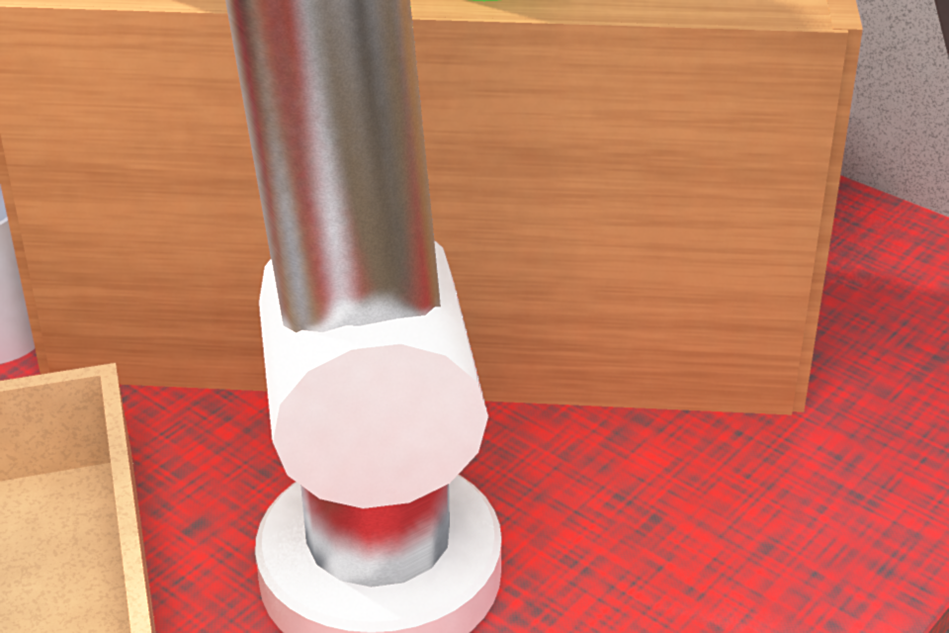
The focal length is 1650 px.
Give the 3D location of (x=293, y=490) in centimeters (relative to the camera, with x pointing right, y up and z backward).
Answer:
(-11.0, -10.5, -99.8)

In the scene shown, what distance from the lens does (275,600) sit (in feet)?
3.080

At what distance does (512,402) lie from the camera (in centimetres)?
111.6

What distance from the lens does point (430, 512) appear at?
3.016 feet

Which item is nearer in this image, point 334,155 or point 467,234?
point 334,155

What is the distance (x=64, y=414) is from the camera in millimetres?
1033

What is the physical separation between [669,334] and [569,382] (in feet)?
0.252

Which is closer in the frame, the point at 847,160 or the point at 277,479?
the point at 277,479

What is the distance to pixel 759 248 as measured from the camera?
1025mm

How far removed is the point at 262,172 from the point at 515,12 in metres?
0.232

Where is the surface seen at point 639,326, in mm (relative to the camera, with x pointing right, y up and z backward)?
(107, -7, -1069)

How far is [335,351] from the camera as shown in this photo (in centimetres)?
81.1

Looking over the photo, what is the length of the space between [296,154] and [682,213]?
0.328 meters

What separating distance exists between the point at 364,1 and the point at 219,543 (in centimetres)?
41.6

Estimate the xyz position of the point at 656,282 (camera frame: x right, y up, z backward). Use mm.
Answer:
(116, 22, -1047)

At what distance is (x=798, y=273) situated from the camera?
103.4 centimetres

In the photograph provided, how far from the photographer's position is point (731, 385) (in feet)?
3.586

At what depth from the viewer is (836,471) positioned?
3.479 feet

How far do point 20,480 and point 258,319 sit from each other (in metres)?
0.183

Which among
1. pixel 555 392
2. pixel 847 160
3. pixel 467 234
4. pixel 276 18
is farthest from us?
pixel 847 160

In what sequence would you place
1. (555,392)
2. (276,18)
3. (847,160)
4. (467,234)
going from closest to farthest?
1. (276,18)
2. (467,234)
3. (555,392)
4. (847,160)

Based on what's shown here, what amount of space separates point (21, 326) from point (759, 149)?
0.522m
